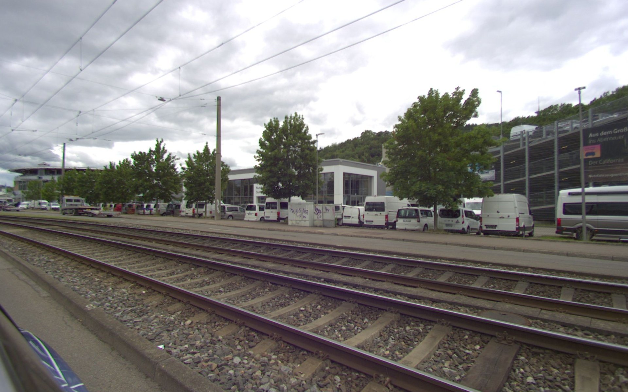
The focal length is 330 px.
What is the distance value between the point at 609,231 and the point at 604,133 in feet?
34.9

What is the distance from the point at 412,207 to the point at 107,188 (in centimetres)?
4479

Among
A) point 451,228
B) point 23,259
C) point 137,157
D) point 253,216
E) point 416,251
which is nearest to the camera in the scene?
point 23,259

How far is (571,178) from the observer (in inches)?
1183

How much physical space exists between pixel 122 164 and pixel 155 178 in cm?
1455

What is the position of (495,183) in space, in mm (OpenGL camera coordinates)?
(9475, 573, -16640)

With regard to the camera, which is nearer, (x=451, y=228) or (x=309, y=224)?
(x=451, y=228)

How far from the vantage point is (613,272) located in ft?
22.1

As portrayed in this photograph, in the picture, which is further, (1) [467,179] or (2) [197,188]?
(2) [197,188]

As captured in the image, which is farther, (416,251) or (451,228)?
(451,228)

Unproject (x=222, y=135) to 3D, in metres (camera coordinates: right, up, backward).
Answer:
(-7.91, 5.30, -29.67)

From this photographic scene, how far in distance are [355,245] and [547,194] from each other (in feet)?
103

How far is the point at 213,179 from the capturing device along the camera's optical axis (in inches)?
1303

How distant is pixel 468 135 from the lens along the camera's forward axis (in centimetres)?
1716

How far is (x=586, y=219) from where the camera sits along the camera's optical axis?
47.6ft

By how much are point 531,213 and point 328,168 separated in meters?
22.4

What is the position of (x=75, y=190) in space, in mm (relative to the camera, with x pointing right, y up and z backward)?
(-45495, 888, -63424)

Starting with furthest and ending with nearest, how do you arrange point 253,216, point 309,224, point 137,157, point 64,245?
point 137,157, point 253,216, point 309,224, point 64,245

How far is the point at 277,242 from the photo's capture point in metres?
11.6

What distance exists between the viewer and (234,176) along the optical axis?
51263 millimetres

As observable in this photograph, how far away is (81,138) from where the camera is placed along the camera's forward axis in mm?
21823

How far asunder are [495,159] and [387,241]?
791 cm

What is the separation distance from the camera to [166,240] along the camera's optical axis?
39.5 ft
